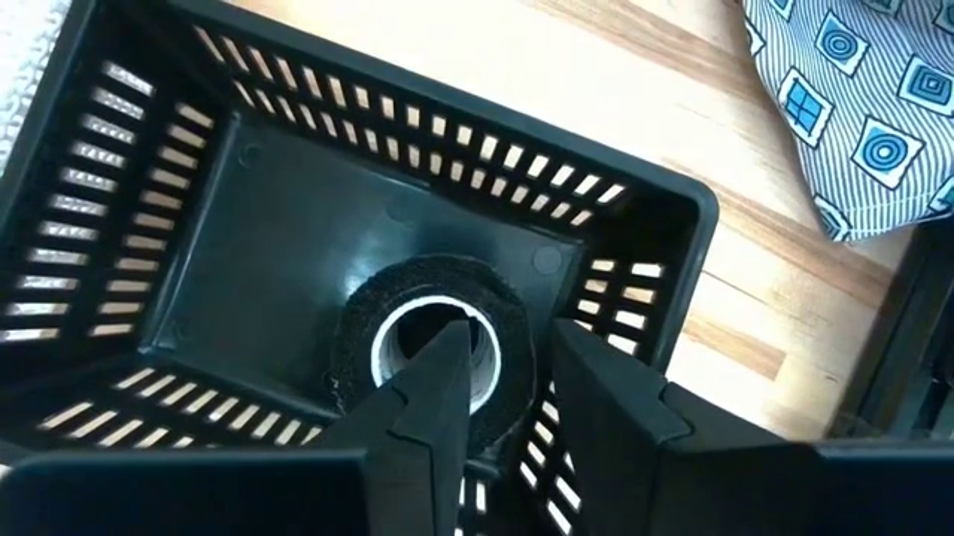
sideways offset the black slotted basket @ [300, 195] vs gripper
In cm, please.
left: 7.0 cm

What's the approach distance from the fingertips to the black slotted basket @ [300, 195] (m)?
~0.068 m

